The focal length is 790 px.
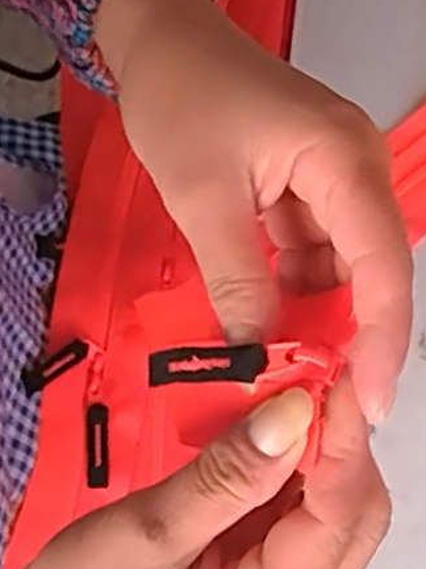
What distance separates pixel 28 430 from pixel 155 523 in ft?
0.690

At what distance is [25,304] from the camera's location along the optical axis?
0.427 metres

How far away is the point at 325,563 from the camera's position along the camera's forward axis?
0.209 metres

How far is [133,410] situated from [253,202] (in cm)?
23.5

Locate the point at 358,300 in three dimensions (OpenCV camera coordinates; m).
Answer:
(0.040, 0.005, 0.216)

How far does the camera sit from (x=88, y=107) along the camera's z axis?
54.0 cm

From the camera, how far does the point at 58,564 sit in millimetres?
231

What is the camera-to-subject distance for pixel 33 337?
42.6 centimetres

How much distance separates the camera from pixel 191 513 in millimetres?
216

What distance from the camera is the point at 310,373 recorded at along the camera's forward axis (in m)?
0.220

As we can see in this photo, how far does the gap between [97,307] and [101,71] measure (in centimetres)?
17.8

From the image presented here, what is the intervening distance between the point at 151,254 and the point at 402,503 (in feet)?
0.652

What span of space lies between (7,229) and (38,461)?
0.122m

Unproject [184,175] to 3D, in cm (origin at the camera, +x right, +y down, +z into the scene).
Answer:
(-0.8, -3.2, 24.0)

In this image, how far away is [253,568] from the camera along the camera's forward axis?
21.4cm

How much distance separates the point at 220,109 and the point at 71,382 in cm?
24.2

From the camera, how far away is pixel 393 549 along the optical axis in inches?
16.38

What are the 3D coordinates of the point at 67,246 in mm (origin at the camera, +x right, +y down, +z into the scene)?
(-85, -21, 465)
